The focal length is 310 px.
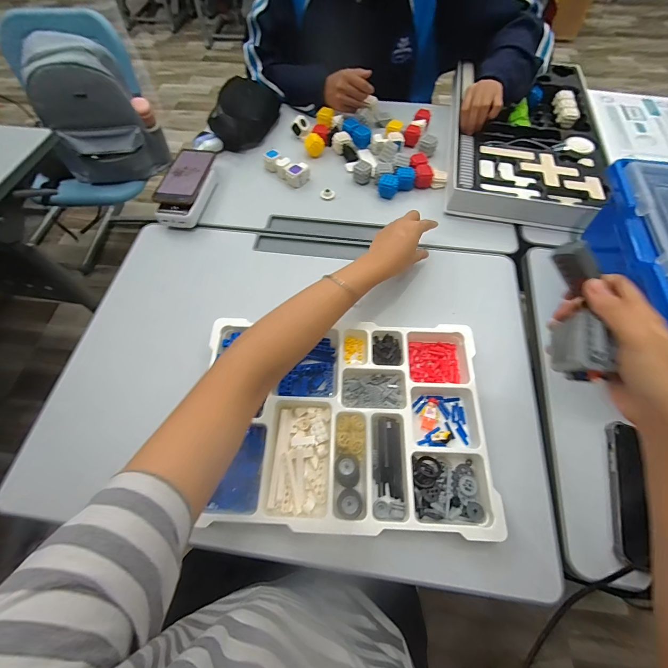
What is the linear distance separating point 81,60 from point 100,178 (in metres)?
0.346

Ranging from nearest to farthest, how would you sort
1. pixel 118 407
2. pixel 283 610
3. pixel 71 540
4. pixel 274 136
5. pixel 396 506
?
pixel 71 540, pixel 283 610, pixel 396 506, pixel 118 407, pixel 274 136

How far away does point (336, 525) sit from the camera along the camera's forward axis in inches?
13.81

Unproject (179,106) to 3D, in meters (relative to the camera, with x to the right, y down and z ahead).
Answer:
(-0.939, -1.384, 1.896)

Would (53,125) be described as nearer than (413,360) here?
No

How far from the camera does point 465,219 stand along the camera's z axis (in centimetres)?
60.2

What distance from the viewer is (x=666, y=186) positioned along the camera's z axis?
0.425m

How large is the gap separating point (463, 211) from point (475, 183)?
0.161ft

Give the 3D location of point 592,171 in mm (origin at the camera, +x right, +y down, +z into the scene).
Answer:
(492, -309, 593)

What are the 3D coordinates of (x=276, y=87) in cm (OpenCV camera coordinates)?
(-14.4, -61.9, 78.2)

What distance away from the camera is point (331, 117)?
27.95 inches

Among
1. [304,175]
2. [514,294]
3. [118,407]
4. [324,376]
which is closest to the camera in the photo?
[324,376]

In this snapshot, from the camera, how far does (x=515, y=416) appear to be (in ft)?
1.445

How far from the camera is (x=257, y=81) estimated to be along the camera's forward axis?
0.775 meters

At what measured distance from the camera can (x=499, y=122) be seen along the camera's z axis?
673 mm

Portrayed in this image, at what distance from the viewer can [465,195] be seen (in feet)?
1.855

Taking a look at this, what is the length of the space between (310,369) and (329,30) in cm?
81.1

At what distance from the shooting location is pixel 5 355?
1.110m

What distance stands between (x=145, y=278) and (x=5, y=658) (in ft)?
1.717

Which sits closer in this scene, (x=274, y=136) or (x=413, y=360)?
(x=413, y=360)

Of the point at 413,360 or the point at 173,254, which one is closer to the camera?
the point at 413,360

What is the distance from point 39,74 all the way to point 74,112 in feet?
0.366

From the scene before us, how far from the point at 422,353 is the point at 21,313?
1348 mm
